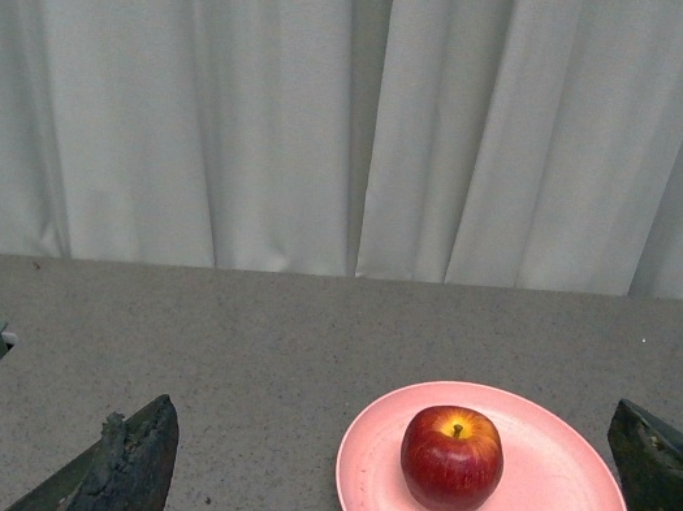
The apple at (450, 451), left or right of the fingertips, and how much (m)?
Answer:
Right 0.069 meters.
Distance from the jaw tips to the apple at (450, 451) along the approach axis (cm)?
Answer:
~19.8 centimeters.
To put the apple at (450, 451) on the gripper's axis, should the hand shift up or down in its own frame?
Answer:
Down.
